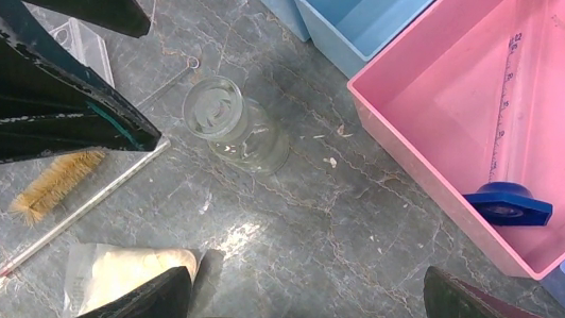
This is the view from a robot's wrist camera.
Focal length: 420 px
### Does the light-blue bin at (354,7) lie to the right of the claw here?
Yes

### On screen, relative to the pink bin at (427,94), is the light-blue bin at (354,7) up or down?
Up

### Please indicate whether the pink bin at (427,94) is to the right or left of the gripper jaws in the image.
Right

